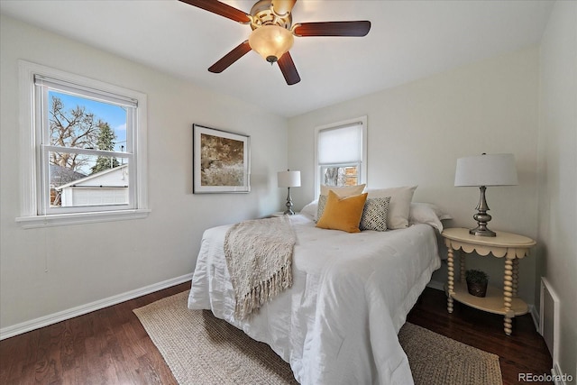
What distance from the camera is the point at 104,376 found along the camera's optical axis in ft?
4.35

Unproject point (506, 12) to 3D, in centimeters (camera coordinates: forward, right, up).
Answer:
(160, 157, 130)

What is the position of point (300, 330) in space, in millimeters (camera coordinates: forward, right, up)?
(1176, 65, -734)

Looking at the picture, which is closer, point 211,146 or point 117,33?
point 117,33

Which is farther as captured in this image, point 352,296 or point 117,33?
point 117,33

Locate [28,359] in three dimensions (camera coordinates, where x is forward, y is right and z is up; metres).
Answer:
(1.46, -1.71, -1.10)

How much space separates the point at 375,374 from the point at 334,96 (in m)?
2.98

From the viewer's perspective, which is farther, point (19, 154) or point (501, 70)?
point (501, 70)

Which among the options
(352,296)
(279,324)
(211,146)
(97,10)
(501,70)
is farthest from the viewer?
(211,146)

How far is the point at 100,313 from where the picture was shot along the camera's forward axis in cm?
202

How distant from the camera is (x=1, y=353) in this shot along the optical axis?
58.9 inches

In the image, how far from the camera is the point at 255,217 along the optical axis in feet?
11.5

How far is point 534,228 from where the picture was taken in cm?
197

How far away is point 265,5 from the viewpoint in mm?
1396

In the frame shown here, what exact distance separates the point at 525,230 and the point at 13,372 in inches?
155

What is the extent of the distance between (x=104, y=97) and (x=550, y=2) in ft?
12.0

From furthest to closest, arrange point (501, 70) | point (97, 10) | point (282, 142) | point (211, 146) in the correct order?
point (282, 142) → point (211, 146) → point (501, 70) → point (97, 10)

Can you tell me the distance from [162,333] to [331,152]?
9.51 feet

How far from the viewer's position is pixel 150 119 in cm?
241

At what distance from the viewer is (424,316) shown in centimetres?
193

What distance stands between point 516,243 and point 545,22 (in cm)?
171

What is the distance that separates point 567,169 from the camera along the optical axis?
1276mm

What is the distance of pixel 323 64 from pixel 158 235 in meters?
2.58
